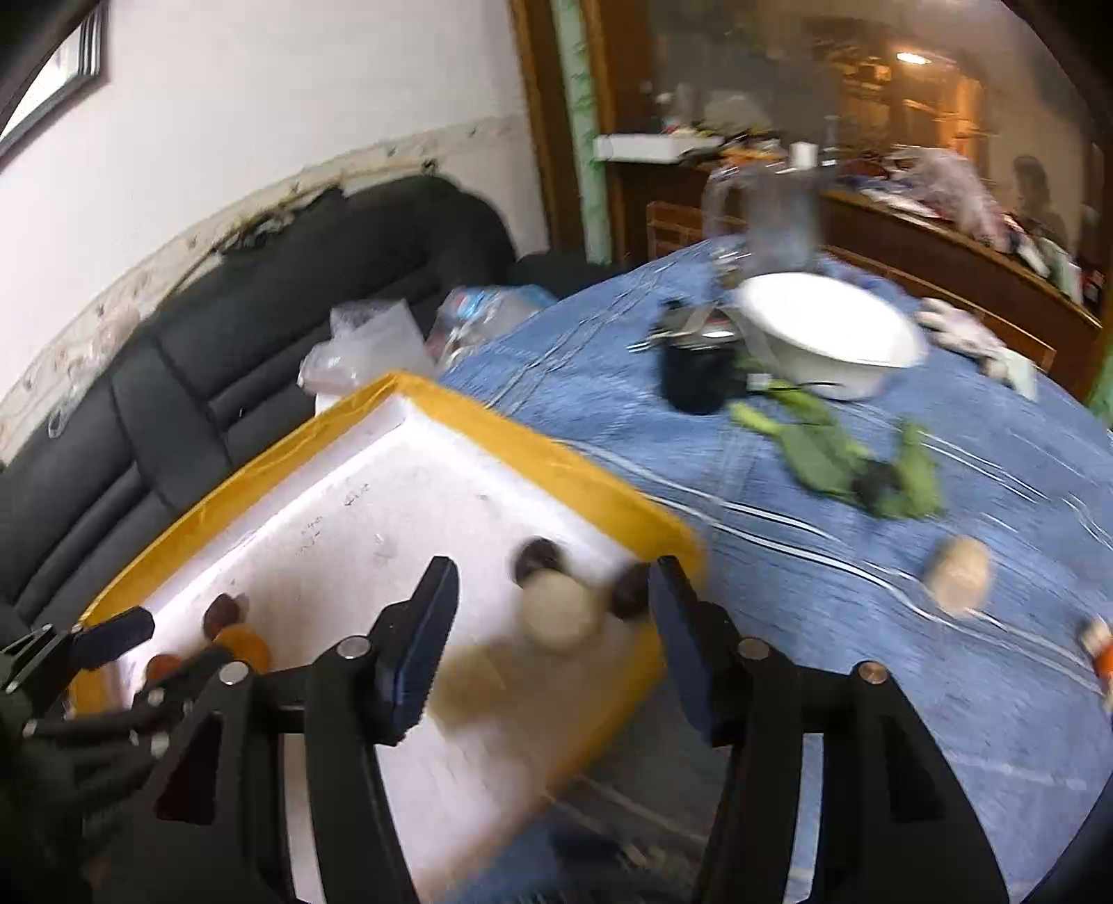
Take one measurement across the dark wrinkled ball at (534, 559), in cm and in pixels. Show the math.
True span: about 2.3 cm
Edge pixels: (512, 566), (560, 551)
Apparent span = sqrt((560 - 512)^2 + (566 - 551)^2) = 50 px
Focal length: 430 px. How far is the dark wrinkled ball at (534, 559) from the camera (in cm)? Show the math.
Distance from the camera = focal length * true span / apparent span = 430 * 2.3 / 50 = 19.8 cm
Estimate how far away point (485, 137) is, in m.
1.080
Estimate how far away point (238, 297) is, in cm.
66.2
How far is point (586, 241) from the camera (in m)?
1.263
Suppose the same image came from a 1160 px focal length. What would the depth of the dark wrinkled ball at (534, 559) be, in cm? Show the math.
Distance from the camera = focal length * true span / apparent span = 1160 * 2.3 / 50 = 53.4 cm
